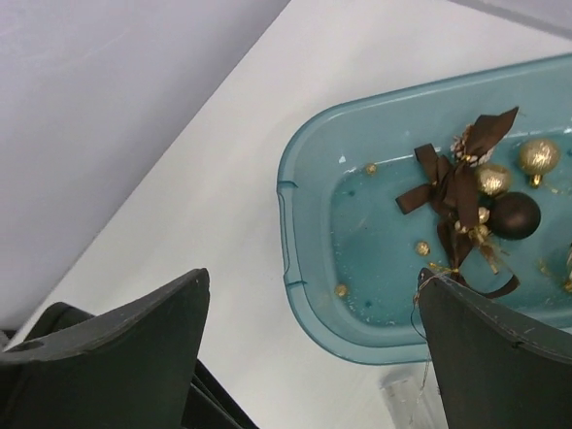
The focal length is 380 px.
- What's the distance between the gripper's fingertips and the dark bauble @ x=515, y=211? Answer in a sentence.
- The gap between the jaw tips and the dark bauble @ x=515, y=211 is about 277 millimeters.
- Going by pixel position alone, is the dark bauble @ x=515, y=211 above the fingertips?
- Yes.
